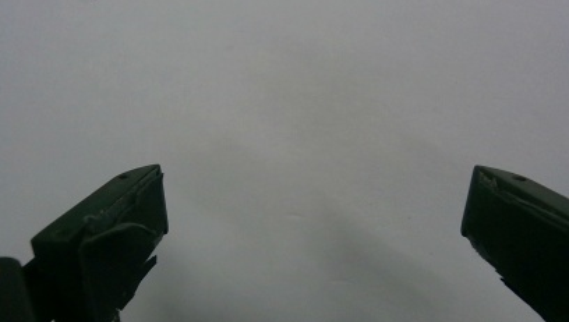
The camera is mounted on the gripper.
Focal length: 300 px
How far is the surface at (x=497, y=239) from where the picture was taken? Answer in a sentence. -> The distance between the lens and the surface at (x=497, y=239) is 76 mm.
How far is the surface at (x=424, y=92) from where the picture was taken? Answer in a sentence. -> The distance between the lens and the surface at (x=424, y=92) is 173 mm.
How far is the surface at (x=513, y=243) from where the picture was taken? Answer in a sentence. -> The distance between the lens and the surface at (x=513, y=243) is 71 mm.
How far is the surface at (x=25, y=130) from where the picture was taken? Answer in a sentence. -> The distance between the lens and the surface at (x=25, y=130) is 181 mm.
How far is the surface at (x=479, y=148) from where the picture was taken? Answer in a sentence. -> The distance between the lens and the surface at (x=479, y=148) is 158 mm.
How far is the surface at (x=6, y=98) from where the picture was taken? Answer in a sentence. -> The distance between the lens and the surface at (x=6, y=98) is 192 mm.
